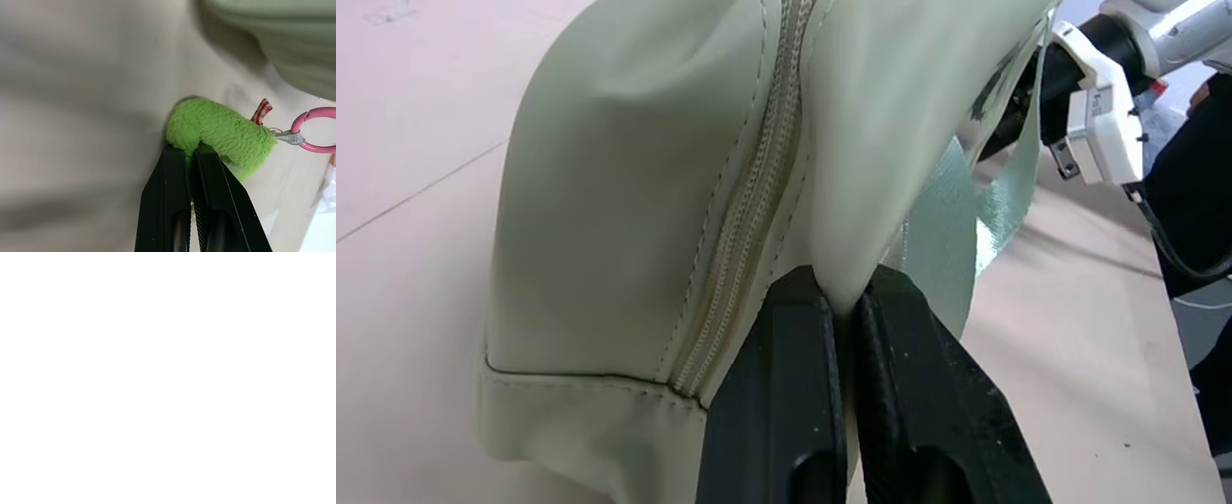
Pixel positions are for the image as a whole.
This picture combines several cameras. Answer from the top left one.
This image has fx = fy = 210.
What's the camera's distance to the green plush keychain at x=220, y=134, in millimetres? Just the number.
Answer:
91
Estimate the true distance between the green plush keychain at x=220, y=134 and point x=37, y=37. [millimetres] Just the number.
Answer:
74
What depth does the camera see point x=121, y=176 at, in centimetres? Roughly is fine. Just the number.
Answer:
8
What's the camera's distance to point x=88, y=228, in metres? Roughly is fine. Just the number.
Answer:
0.08
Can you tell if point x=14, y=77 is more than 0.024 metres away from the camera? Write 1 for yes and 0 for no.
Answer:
1
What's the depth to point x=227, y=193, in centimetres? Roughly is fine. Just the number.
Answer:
6
